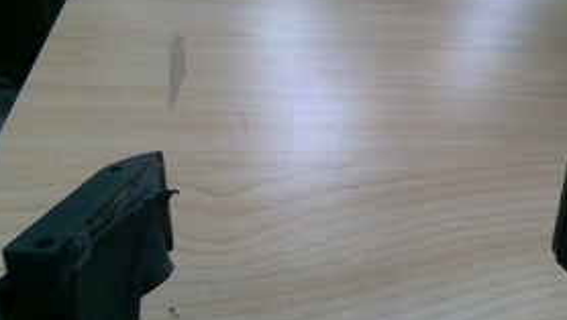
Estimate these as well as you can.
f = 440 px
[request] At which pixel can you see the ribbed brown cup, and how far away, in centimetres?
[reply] I don't see any ribbed brown cup in this image.
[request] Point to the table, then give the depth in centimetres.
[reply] (345, 127), 23.5 cm
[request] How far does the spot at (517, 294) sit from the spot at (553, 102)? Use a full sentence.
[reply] The vector from the spot at (553, 102) to the spot at (517, 294) has a length of 17.8 cm.
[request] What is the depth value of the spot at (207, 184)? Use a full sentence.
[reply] The camera sees the spot at (207, 184) at a depth of 19.3 cm.
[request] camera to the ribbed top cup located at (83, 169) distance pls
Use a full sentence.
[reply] I can't tell, because I don't see any ribbed top cup.
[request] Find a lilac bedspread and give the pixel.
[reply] I don't see any lilac bedspread in this image.
